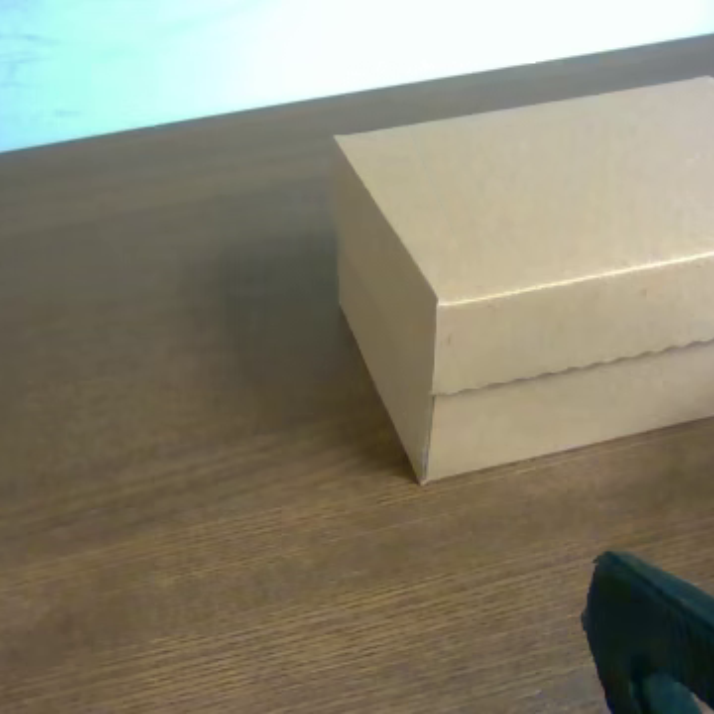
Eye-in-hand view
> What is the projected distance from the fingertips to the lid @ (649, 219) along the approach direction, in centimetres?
16.1 centimetres
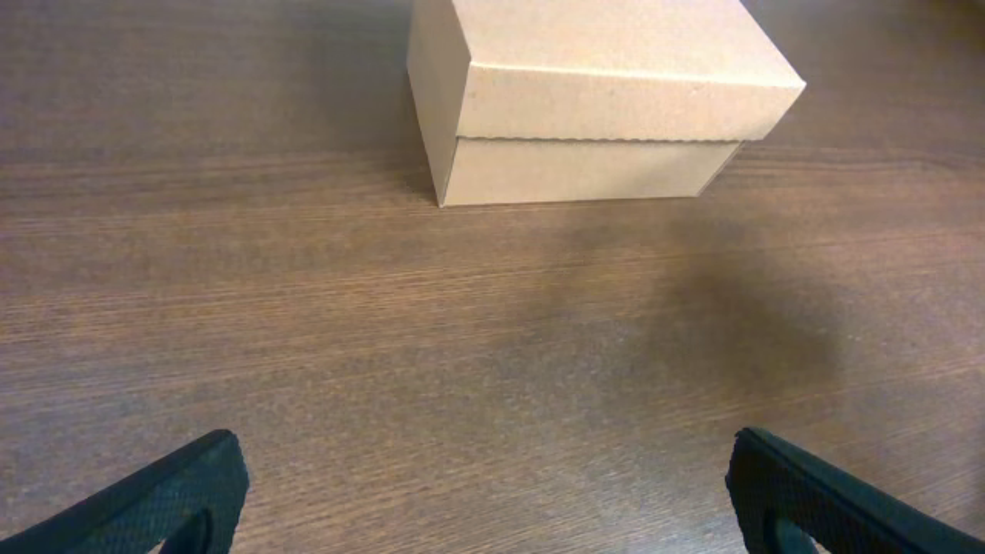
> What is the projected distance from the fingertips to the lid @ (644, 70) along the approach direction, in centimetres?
19.5 centimetres
